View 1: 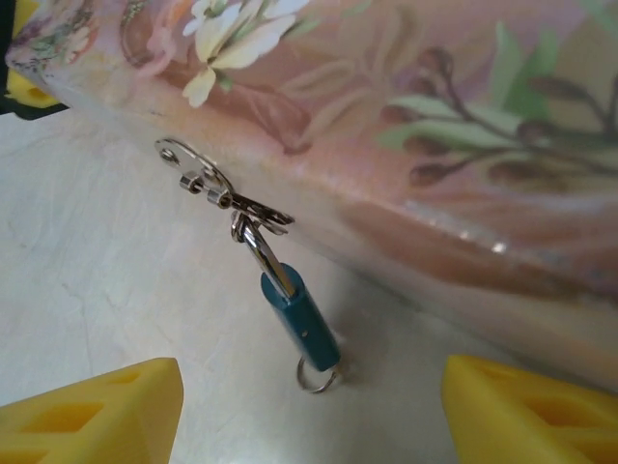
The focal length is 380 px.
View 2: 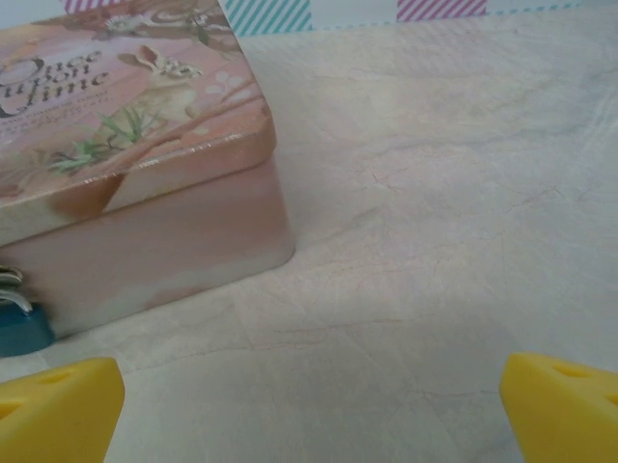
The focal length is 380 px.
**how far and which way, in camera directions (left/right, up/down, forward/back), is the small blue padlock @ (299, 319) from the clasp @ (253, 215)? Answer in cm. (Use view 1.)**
1.1 cm to the right, 2.7 cm down and 1.1 cm forward.

